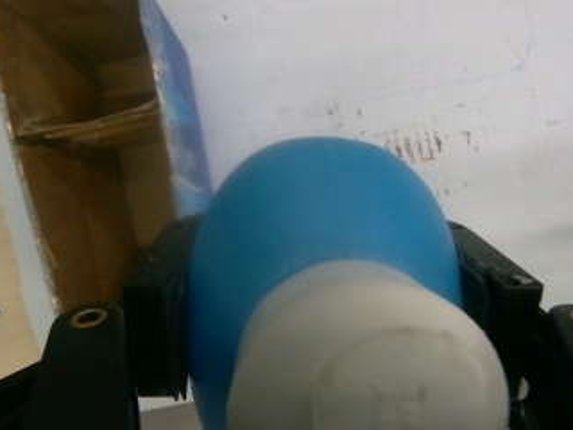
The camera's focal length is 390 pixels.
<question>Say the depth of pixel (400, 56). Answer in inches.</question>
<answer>16.6 inches.</answer>
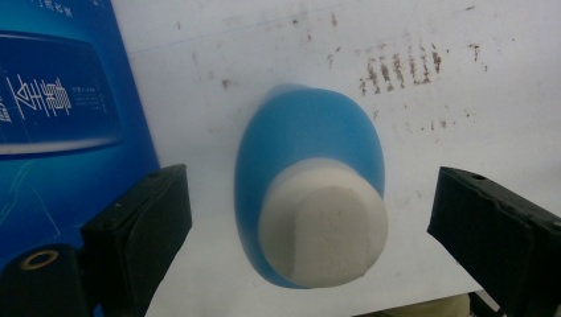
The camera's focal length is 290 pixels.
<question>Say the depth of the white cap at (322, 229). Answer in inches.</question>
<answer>2.5 inches.</answer>
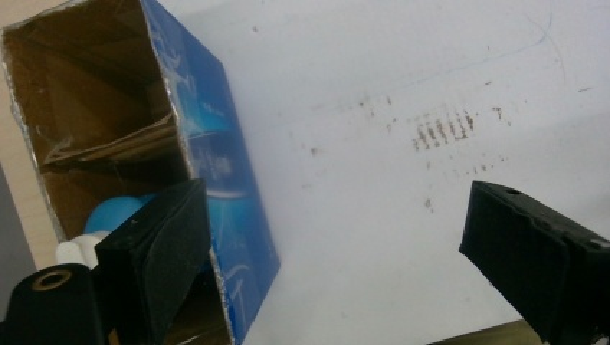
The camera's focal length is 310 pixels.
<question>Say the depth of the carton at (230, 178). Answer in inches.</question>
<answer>10.6 inches.</answer>
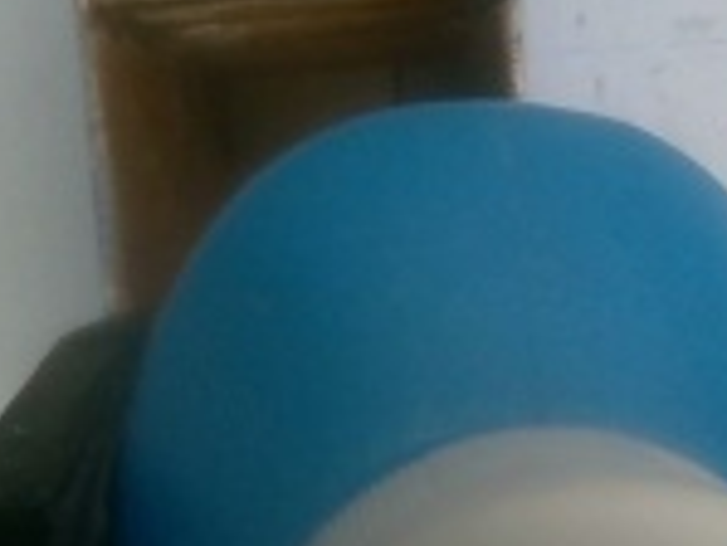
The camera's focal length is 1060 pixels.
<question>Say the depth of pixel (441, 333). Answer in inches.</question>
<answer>3.0 inches.</answer>
